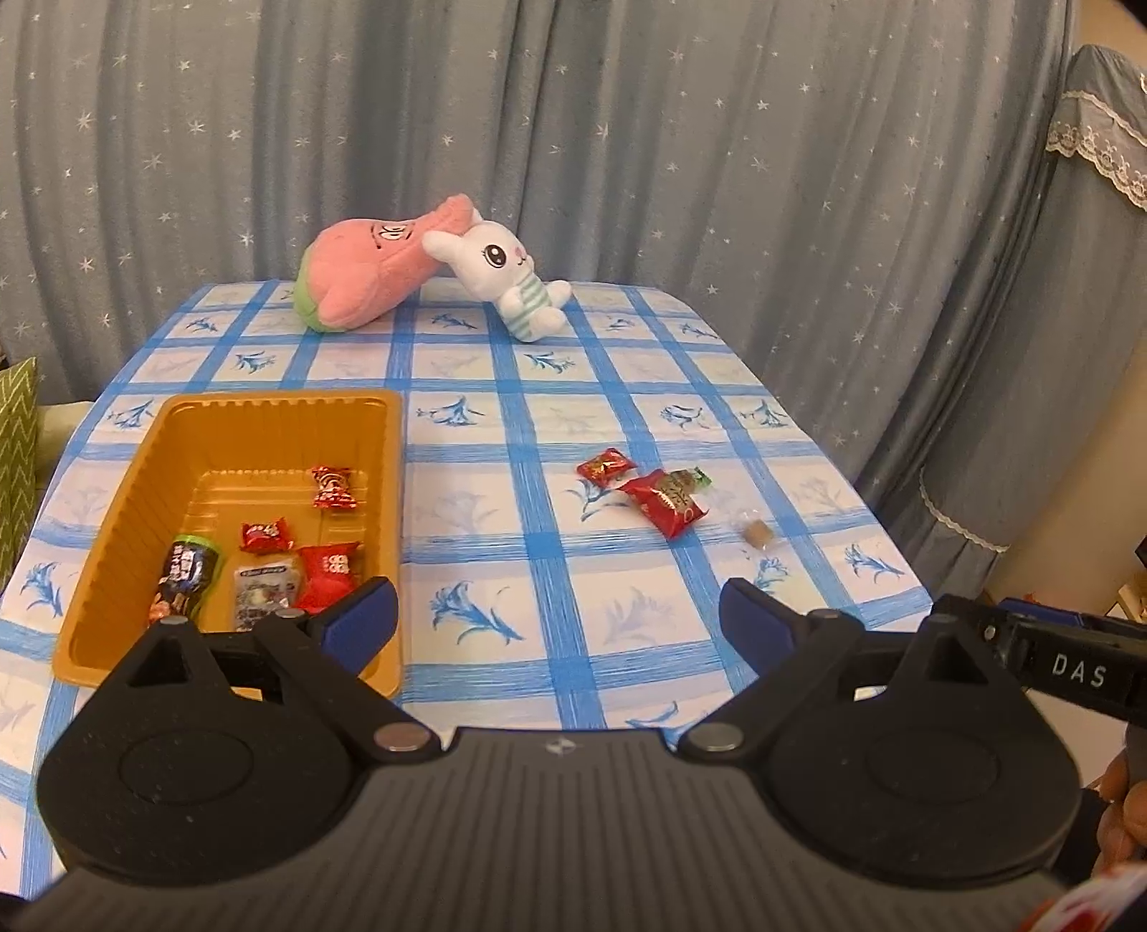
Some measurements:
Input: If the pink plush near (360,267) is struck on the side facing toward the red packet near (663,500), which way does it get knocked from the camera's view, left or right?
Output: Left.
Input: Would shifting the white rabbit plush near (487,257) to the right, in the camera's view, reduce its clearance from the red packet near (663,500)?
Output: Yes.
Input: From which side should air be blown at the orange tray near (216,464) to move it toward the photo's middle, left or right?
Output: Left.
